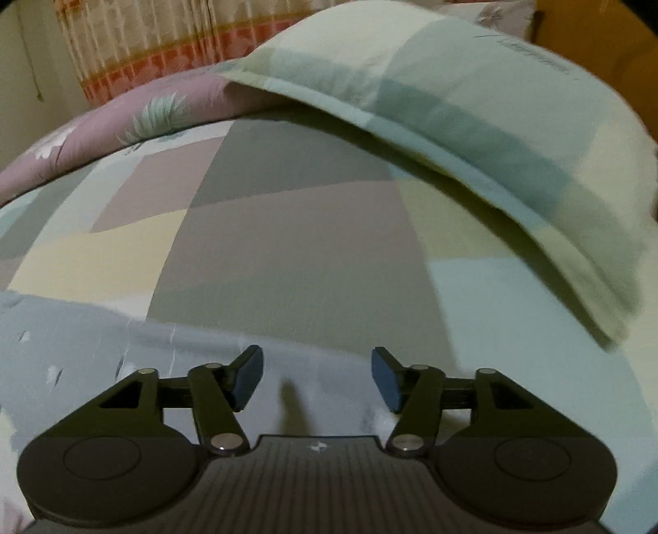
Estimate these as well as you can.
[request] The spot at (78, 268) is how far from the camera? Don't use digits.
[reply] two hundred eighty-nine millimetres
[request] Next, the distance between the spot at (401, 154) and the spot at (188, 260). Don't use digits.
[reply] two hundred eighty-four millimetres
[request] Estimate depth: the spot at (401, 154). Don't use digits.
[reply] three hundred sixty-two millimetres
[request] Where along the depth axis is the spot at (368, 397), counting from the camera? Don't use digits.
[reply] one hundred seventy-seven millimetres
[request] How far from the camera would you say the spot at (188, 260) is? Don't use digits.
[reply] two hundred seventy-two millimetres
[request] Depth-wise, the spot at (176, 150) or the spot at (403, 245): which comes first?
[reply] the spot at (403, 245)
[request] Distance between the spot at (553, 452) and the spot at (78, 268) please
Don't use digits.
[reply] four hundred twenty-seven millimetres
